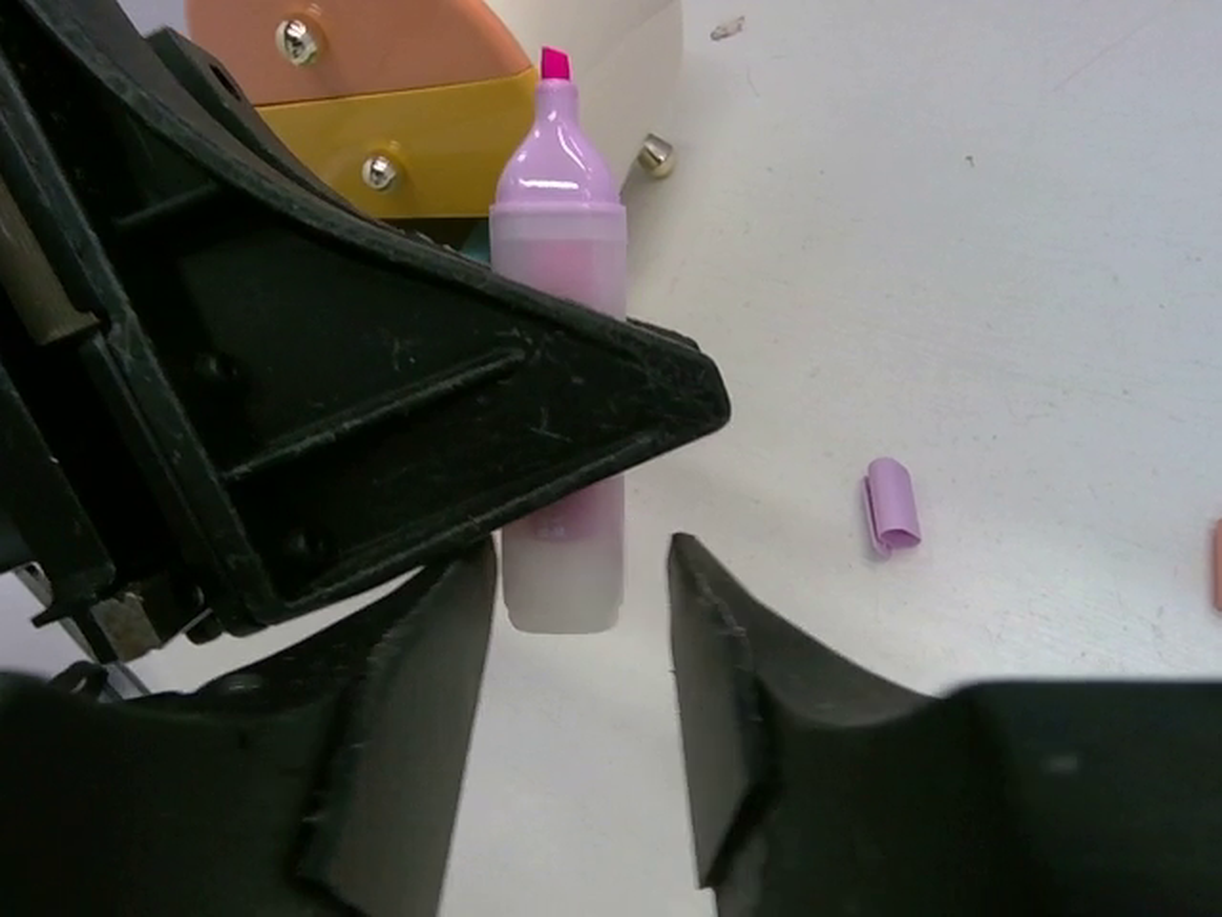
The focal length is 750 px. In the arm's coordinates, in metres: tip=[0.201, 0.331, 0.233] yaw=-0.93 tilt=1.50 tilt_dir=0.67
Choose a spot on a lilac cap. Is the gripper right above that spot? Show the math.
Lilac cap: at (892, 505)
Going straight down, the gripper lands at: (579, 552)
Offset right in the image ≈ 0.071 m
Offset up in the image ≈ 0.109 m
Image right, in the arm's axes = (cos(yaw), sin(yaw)) = (cos(-0.93), sin(-0.93)) = (0.598, -0.802)
Image up, in the arm's axes = (-sin(yaw), cos(yaw)) = (0.802, 0.598)
Move = offset right × image right + offset up × image up = 0.071 × (0.598, -0.802) + 0.109 × (0.802, 0.598) = (0.130, 0.008) m
New position = tip + move = (0.201, 0.331) + (0.130, 0.008) = (0.331, 0.339) m
Distance to move = √(0.130² + 0.008²) = 0.130 m
Lined up (within 0.02 m)? 0.130 ≥ 0.02, so no
